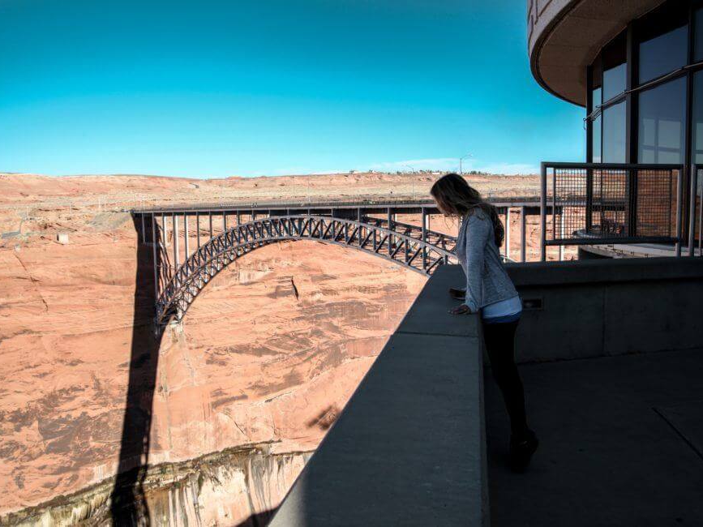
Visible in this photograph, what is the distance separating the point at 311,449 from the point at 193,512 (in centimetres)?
477

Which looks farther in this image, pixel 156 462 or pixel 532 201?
pixel 156 462

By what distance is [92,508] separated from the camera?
18417mm

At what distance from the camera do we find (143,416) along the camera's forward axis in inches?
871

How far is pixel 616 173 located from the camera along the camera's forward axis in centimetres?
532

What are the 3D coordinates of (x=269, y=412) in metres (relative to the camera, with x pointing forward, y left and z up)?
(22.21, 3.54, -6.45)

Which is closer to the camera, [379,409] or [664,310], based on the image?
[379,409]

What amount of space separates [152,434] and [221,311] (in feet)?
20.6

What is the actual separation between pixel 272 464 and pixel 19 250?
48.4 feet

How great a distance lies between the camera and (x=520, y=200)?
19037mm

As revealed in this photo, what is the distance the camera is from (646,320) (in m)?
4.06

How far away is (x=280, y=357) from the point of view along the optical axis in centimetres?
2390

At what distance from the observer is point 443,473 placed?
118 cm

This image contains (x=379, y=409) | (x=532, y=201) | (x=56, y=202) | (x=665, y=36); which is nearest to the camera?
(x=379, y=409)

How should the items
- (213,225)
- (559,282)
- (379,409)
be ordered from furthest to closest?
1. (213,225)
2. (559,282)
3. (379,409)

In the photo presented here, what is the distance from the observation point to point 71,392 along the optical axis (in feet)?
70.6

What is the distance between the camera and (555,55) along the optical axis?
750 centimetres

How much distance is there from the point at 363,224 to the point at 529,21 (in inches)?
423

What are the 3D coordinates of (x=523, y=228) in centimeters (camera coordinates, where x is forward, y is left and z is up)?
(1201, -407, 83)

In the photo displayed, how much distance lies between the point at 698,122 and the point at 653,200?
57.6 inches

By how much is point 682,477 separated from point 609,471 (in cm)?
30

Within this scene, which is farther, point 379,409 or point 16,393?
point 16,393

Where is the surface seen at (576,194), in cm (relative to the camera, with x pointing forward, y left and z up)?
(496, -220, 67)
